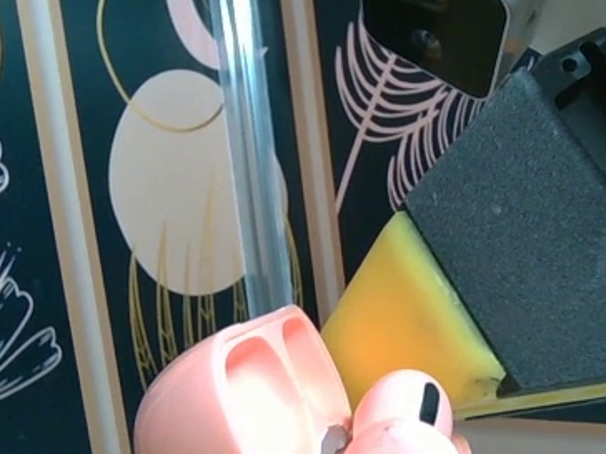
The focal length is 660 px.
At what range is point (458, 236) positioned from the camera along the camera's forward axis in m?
0.104

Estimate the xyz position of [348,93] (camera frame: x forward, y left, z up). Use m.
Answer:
(0.765, -0.054, 0.151)

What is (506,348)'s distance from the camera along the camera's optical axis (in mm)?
97

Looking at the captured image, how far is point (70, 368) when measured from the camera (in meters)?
0.614

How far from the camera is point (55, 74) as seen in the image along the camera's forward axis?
2.077 ft

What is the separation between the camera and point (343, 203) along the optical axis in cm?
78.4

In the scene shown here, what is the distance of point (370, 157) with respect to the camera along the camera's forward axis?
75.9cm

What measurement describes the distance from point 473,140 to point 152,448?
71mm

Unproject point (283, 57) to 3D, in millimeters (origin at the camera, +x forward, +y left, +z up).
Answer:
(808, 20, 200)

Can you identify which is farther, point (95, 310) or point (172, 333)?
point (172, 333)

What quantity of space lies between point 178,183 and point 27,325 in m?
0.233

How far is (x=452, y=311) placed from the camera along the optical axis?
10.0 cm

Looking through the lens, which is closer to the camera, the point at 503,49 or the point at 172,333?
the point at 503,49

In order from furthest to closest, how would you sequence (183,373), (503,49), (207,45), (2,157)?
(207,45) → (2,157) → (503,49) → (183,373)

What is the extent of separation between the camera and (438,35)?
0.530ft

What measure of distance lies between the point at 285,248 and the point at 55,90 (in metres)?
0.318

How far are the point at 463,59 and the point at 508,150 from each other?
6.2cm

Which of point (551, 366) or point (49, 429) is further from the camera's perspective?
point (49, 429)

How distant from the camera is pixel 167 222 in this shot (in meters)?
0.730

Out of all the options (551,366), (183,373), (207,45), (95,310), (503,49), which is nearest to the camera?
(183,373)

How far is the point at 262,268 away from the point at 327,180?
0.454 ft

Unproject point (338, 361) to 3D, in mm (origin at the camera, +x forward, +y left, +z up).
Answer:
(114, -6, -24)
